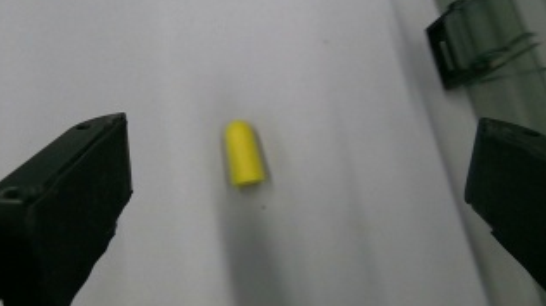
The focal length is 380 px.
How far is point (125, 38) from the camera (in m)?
0.163
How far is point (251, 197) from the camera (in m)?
0.145
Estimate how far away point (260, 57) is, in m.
0.160
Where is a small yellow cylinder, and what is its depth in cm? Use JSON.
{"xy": [246, 172], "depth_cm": 13.5}
